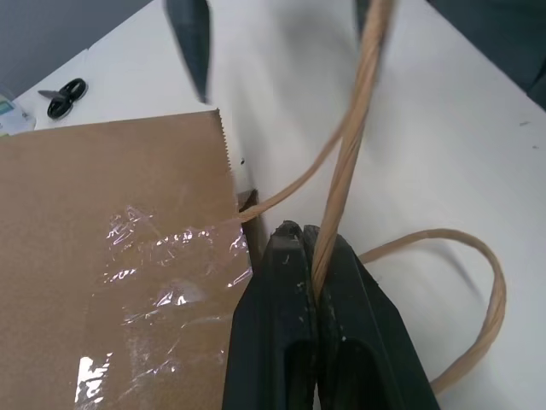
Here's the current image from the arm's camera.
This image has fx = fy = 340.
point (223, 213) distance to camera: 12.4 centimetres
farther object (point (420, 297) | point (212, 255)): Point (420, 297)
point (246, 319)-point (67, 215) closer to camera: Point (246, 319)
range to point (120, 342): 10.5 centimetres
viewer distance to point (432, 285): 13.7 centimetres
